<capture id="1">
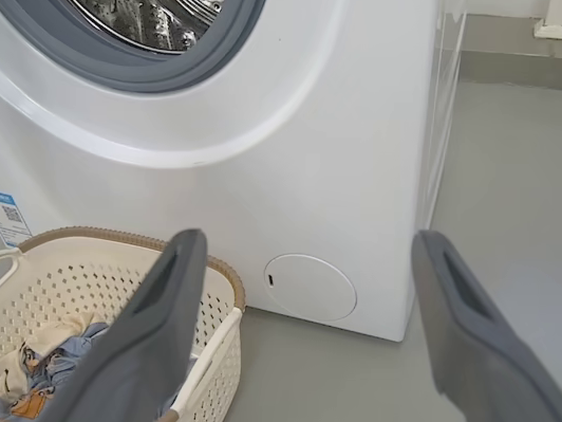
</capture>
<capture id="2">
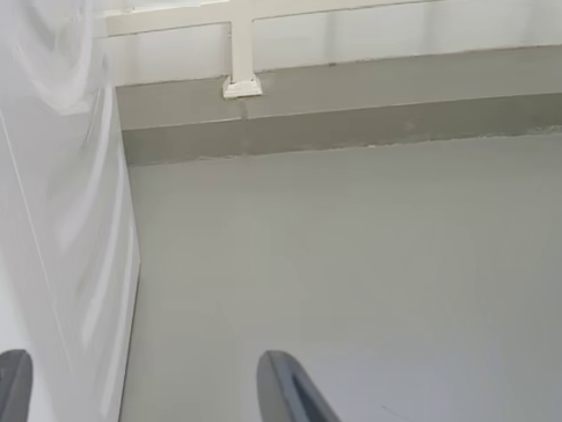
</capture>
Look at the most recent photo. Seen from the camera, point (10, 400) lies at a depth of 3.1 inches.
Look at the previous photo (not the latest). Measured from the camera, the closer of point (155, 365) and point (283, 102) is point (155, 365).
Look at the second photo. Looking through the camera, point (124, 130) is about 38.7 inches away.
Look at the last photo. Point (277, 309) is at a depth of 27.7 inches.
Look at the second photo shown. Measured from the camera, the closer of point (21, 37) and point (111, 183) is point (21, 37).
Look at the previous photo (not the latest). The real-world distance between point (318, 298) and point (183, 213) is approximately 6.7 inches.
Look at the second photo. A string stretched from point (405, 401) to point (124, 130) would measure 25.2 inches.
